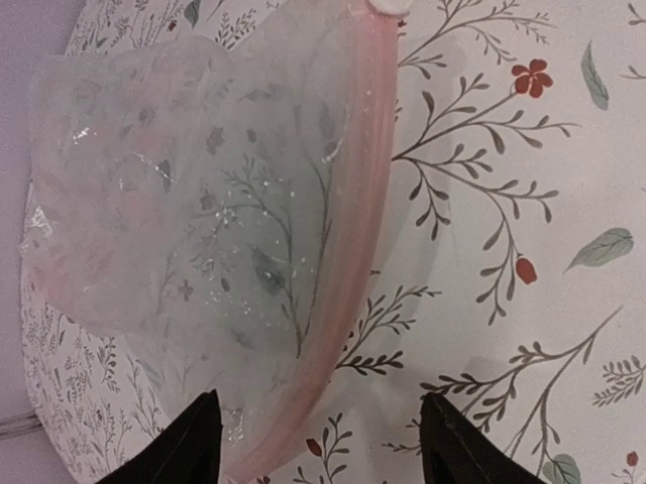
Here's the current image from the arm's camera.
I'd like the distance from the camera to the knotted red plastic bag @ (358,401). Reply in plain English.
I'd need a view that shows the knotted red plastic bag, and this one doesn't.
